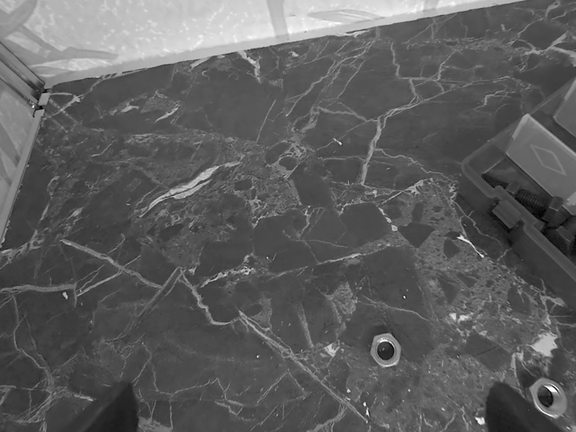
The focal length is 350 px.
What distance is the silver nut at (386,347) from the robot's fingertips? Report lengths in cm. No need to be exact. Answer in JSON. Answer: {"answer_cm": 22}
